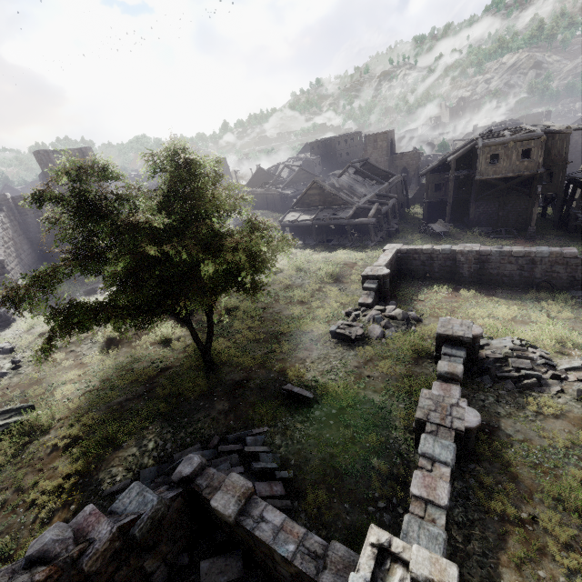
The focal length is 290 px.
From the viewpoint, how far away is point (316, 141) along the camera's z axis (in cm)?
7112

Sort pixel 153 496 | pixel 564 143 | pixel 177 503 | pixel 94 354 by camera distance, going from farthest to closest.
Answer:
pixel 564 143
pixel 94 354
pixel 177 503
pixel 153 496

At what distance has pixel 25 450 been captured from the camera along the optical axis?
1059cm

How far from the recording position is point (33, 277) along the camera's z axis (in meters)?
8.74

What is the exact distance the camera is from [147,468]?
357 inches

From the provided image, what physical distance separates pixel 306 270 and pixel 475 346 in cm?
1402

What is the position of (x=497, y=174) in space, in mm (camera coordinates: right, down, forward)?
(19584, -11062, 27547)

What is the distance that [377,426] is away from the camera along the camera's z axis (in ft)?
33.4

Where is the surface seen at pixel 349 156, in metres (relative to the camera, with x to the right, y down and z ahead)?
(14.66, -33.53, 72.75)

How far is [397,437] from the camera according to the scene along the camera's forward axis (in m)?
9.76

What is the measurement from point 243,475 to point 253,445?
156cm

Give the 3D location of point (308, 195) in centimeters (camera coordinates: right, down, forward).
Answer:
(205, -1099, 3366)

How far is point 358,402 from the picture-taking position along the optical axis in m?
11.3

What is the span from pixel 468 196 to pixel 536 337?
2508cm

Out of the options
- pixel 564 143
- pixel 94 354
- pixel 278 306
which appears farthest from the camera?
pixel 564 143

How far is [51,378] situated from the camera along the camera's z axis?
14.5 metres

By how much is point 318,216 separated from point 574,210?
23955 mm

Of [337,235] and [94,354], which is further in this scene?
[337,235]

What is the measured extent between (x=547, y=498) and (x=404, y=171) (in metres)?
64.3

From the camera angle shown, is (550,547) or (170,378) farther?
(170,378)

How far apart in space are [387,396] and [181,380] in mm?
9137

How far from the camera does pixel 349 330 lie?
15.1 meters

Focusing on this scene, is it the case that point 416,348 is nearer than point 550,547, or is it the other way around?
point 550,547
